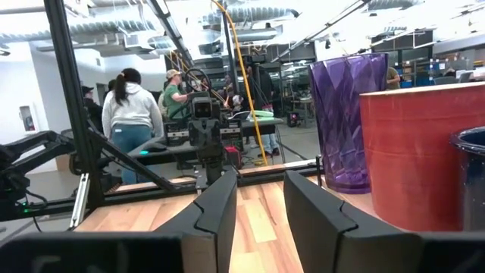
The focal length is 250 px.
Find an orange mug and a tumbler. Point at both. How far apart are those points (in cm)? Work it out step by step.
Orange mug: at (417, 152), depth ≈ 19.5 cm
Tumbler: at (345, 120), depth ≈ 28.6 cm
Gap in the image plane ≈ 3.7 cm
Depth gap = 28.6 - 19.5 = 9.1 cm
Straight-line distance = √(gap in the image plane² + depth gap²) = √(3.7² + 9.1²) = 9.8 cm
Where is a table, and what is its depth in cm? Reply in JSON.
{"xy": [254, 220], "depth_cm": 55.3}
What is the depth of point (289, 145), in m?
4.081
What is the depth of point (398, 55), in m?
4.627
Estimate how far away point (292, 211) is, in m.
0.094
